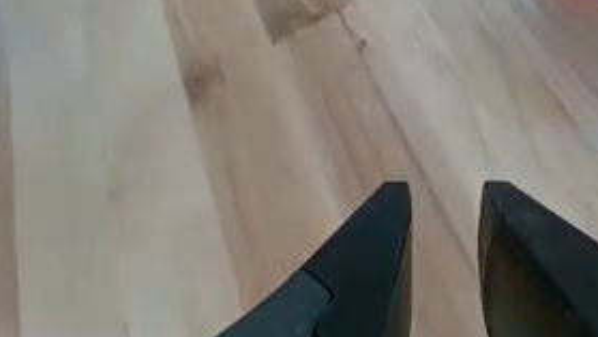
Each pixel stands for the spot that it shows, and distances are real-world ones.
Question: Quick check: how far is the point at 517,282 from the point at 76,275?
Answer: Roughly 23.5 cm in a straight line.

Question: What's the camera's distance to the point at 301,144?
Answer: It's roughly 27.3 cm from the lens.

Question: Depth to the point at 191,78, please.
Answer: Maybe 31.5 cm.

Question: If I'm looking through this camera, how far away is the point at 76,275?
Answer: I'd estimate 28.7 cm.

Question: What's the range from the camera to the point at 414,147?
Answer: 25.2 cm.

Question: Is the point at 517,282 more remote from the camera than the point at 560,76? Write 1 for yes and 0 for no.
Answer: 0

